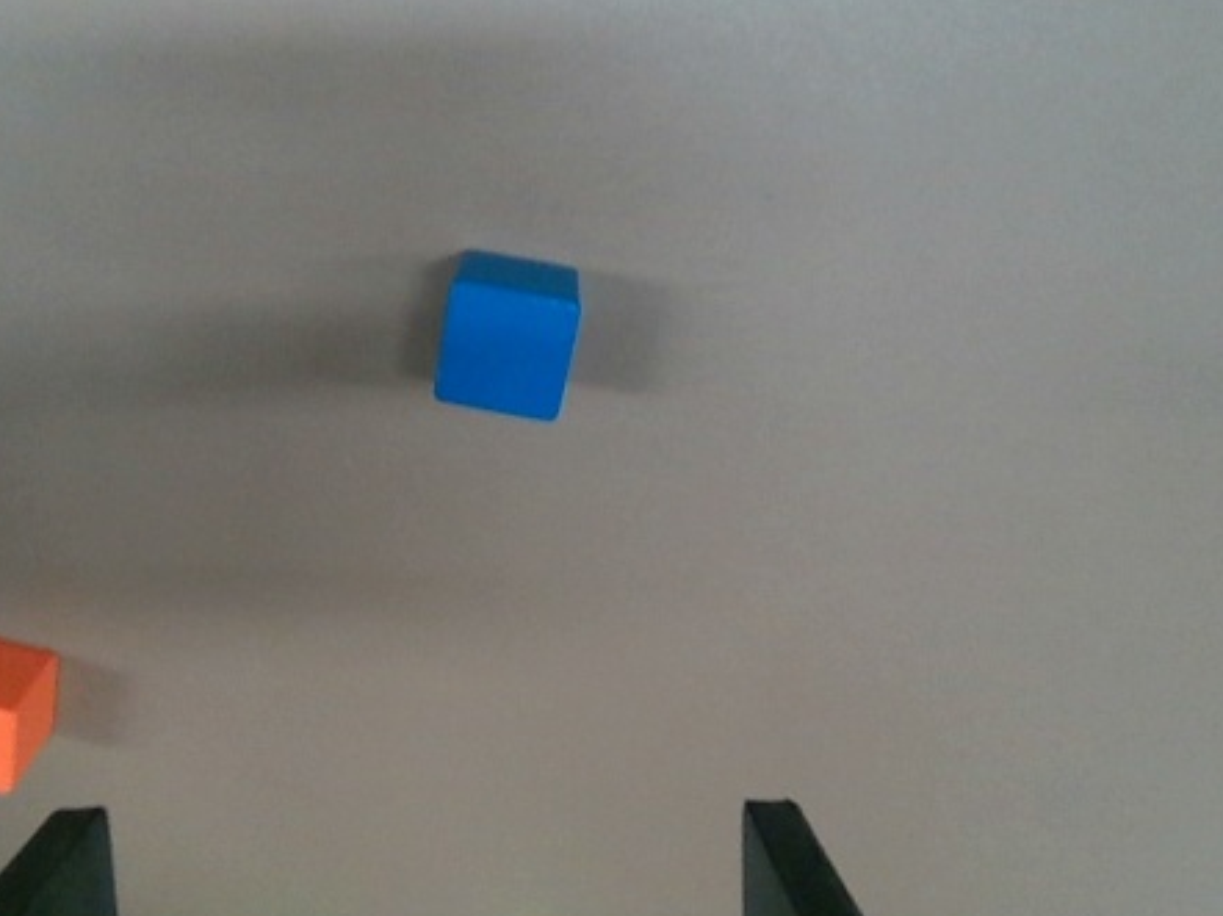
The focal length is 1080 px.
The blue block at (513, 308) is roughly 5 centimetres across.
